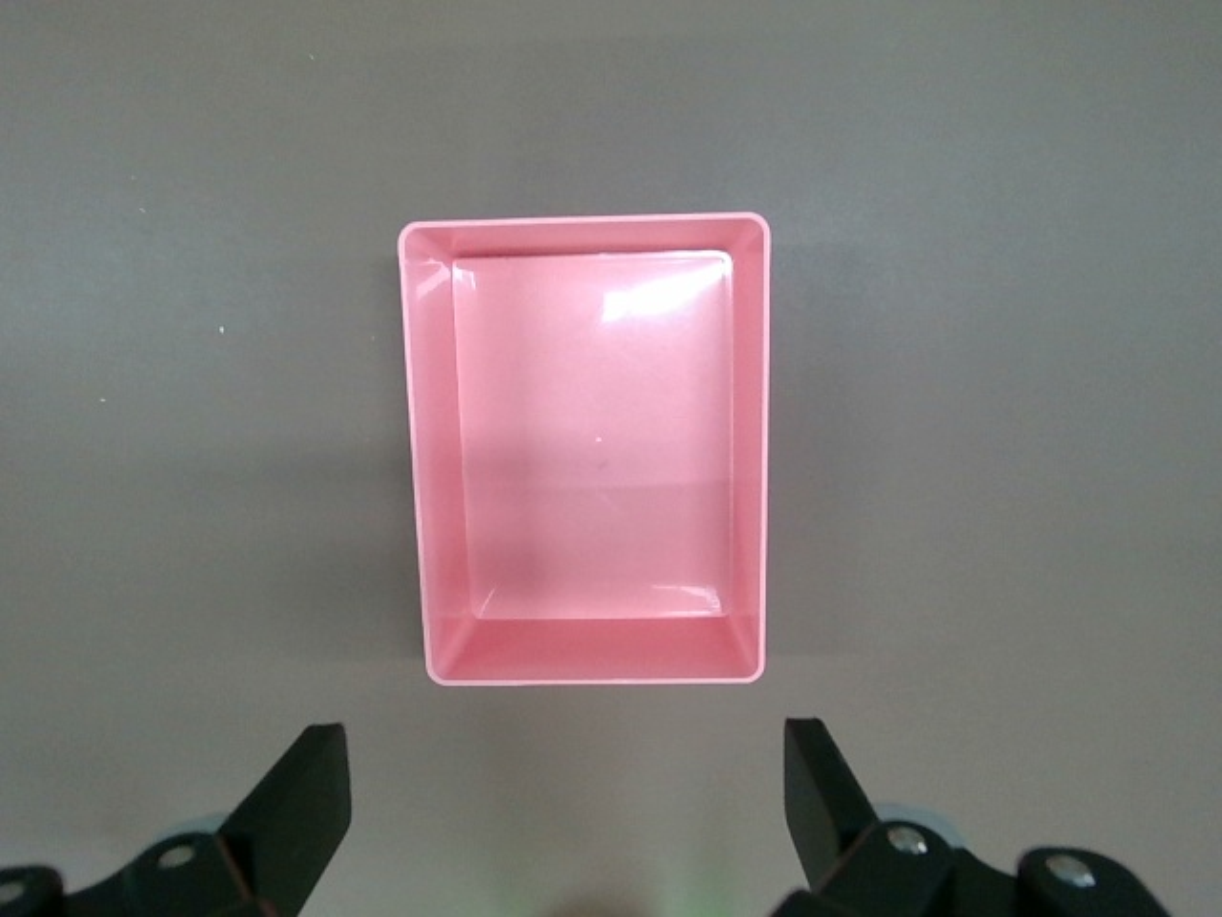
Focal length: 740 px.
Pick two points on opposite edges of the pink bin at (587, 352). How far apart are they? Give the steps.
Real size ≈ 24.5 cm
Edge pixels: (413, 451), (767, 447)
Size in pixels = √((767 - 413)² + (451 - 447)²) = 354 px
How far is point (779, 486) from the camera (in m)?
0.597
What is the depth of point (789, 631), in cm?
61.7
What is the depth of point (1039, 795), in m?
0.633
